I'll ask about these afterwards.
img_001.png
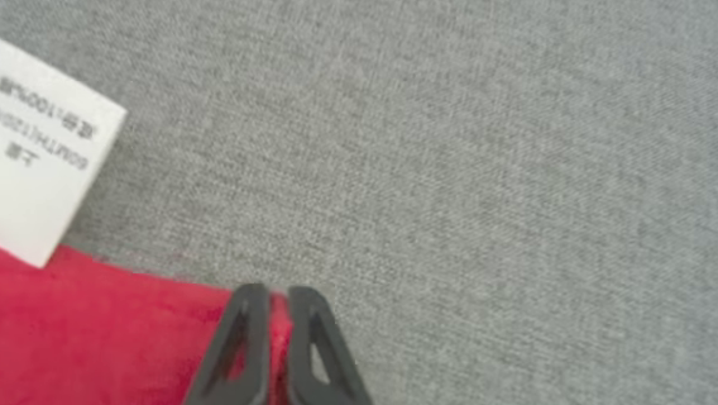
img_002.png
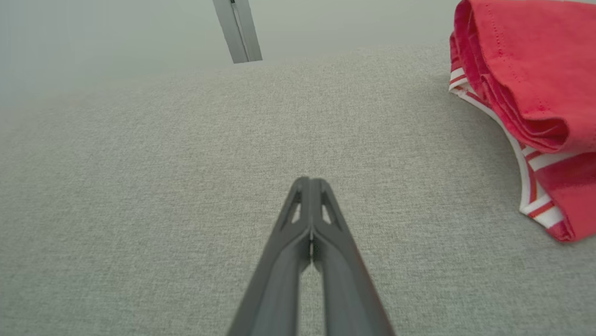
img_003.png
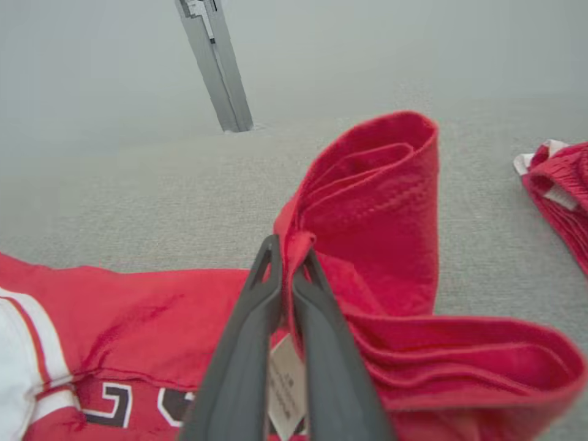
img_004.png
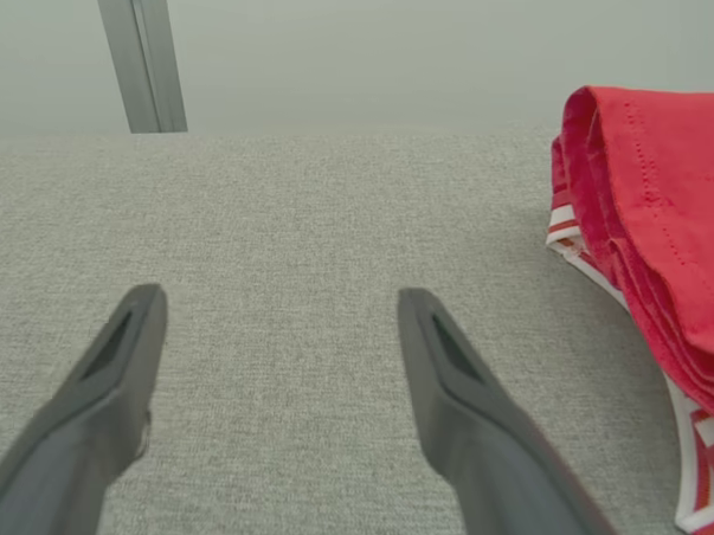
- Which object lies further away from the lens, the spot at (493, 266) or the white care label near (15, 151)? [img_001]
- The spot at (493, 266).
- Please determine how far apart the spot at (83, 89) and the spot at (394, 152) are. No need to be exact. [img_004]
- Roughly 49 cm in a straight line.
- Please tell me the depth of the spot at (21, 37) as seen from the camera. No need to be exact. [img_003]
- Its depth is about 55 cm.
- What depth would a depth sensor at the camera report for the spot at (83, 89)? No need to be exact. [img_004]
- Estimated at 68 cm.
